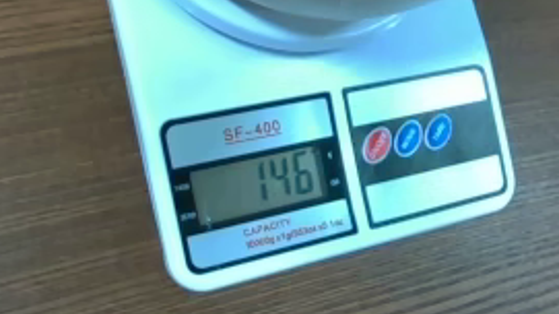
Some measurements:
depth of the surface at (128, 60)	23.7 centimeters
depth of the surface at (64, 102)	24.9 centimeters
the surface at (283, 122) z-depth	25.2 centimeters
the surface at (339, 304) → the surface at (283, 122) length	7.7 centimeters
